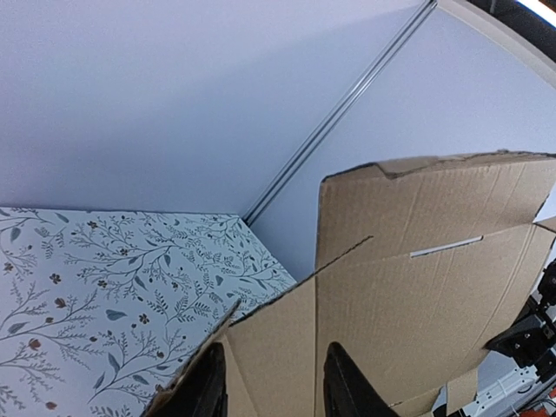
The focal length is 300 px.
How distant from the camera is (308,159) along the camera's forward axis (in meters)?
0.891

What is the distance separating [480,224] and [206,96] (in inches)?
18.40

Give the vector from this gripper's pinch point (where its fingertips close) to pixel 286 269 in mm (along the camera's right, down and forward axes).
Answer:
(33, 149, 805)

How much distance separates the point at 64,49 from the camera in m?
0.266

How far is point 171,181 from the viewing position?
0.591m

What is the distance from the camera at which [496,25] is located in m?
0.614

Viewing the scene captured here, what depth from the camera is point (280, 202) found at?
0.927m

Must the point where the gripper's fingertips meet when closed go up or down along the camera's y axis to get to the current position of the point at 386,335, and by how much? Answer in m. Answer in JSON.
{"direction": "down", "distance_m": 0.049}

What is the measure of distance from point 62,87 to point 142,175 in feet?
0.807

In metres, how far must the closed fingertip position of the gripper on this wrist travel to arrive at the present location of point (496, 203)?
0.170

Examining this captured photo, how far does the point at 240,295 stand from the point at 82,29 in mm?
546

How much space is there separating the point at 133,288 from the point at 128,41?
36.5 cm

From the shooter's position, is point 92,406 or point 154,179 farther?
point 154,179

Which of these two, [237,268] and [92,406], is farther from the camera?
[237,268]

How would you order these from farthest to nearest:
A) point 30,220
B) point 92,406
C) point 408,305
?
1. point 30,220
2. point 92,406
3. point 408,305

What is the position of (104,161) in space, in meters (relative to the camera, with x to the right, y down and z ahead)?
(-0.285, -0.072, 0.436)

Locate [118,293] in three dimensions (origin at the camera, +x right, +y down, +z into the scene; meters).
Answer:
(-0.235, 0.133, 0.389)

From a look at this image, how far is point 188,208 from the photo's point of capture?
0.707 meters

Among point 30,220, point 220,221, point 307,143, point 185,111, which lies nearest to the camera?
point 30,220

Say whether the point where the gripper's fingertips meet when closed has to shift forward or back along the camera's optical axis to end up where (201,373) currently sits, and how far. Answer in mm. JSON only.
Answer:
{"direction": "back", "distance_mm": 22}

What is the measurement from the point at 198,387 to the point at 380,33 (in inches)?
34.16

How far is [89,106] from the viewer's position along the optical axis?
349mm

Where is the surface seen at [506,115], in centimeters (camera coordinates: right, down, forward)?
(63.6, -24.3, 61.8)

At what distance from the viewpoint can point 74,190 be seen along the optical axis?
1.395ft

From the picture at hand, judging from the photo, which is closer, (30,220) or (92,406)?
(92,406)

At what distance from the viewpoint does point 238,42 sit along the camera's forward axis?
44.9cm

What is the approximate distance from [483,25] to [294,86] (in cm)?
65.6
